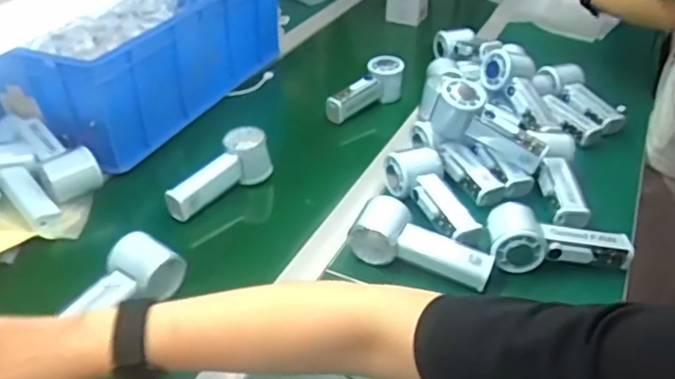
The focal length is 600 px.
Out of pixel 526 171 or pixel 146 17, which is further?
pixel 146 17

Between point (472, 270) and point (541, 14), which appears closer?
point (472, 270)

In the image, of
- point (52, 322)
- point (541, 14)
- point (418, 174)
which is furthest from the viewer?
point (541, 14)

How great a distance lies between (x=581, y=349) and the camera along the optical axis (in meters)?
0.30

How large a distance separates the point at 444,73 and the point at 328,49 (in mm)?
641

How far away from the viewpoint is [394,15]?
1403 mm

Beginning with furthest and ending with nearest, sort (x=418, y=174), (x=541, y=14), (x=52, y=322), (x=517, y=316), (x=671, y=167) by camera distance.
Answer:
(x=541, y=14)
(x=671, y=167)
(x=418, y=174)
(x=52, y=322)
(x=517, y=316)

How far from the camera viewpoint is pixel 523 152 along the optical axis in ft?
2.50

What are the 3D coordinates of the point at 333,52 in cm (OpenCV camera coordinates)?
(-1.0, -35.2, 154.1)

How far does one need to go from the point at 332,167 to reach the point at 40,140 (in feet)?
2.21

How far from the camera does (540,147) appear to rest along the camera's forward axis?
2.501ft

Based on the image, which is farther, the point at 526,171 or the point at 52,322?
the point at 526,171

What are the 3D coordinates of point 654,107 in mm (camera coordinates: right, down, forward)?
(485, -126, 919)

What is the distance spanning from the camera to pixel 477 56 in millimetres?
1018

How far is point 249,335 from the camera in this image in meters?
0.41

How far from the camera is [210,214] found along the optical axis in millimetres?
834

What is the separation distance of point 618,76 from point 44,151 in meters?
0.89

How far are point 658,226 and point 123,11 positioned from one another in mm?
1001

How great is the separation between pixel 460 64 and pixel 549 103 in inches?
6.60

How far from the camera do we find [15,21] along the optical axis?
1.05 metres

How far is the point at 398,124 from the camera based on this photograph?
102.5 centimetres

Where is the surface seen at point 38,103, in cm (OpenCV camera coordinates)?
(-39.9, -11.5, 80.1)

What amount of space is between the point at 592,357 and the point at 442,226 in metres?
0.41
